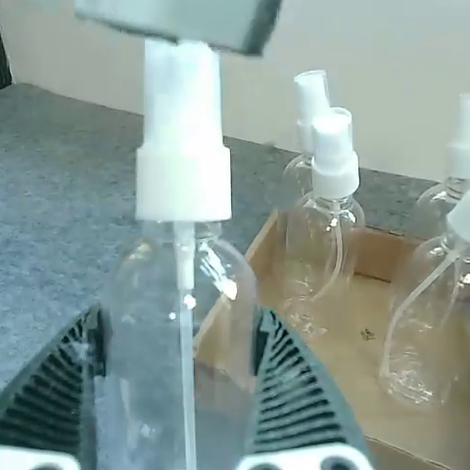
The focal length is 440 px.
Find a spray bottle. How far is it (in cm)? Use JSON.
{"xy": [326, 219], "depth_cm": 23.1}
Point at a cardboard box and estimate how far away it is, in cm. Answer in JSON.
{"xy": [448, 438], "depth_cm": 22.5}
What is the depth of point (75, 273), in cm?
33.9
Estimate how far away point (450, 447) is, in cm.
22.0
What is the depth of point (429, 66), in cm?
37.9
